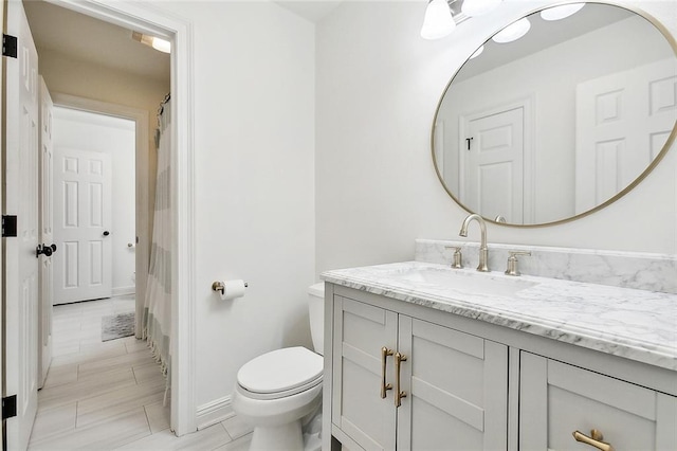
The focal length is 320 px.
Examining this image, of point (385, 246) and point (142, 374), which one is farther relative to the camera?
point (142, 374)

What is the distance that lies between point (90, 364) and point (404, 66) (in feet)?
9.85

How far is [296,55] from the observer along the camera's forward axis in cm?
210

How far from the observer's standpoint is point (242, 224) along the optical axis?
1.86m

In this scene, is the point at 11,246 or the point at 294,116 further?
the point at 294,116

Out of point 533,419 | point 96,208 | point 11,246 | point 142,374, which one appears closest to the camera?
point 533,419

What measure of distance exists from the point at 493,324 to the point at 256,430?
1.21 meters

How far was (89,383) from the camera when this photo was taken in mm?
2150

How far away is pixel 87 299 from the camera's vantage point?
13.8 ft

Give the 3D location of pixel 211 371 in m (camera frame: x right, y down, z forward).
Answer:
(-0.69, 0.79, 1.73)

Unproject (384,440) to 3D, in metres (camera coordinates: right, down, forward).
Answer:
(0.14, 0.65, 0.96)

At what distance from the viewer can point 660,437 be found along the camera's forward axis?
0.53 metres

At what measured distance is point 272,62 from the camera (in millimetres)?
1981

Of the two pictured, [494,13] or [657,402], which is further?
[494,13]

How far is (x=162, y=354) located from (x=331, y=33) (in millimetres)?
2428

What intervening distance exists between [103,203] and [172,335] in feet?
12.2

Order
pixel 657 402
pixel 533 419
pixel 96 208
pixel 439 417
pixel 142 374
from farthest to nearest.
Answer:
1. pixel 96 208
2. pixel 142 374
3. pixel 439 417
4. pixel 533 419
5. pixel 657 402

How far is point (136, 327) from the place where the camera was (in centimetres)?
297

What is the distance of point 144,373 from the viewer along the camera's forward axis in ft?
7.56

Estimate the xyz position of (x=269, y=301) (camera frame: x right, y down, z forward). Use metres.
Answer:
(-0.43, 0.47, 1.98)

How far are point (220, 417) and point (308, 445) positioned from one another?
1.81 feet

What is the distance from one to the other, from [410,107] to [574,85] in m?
0.68

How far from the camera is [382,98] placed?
1.74 metres
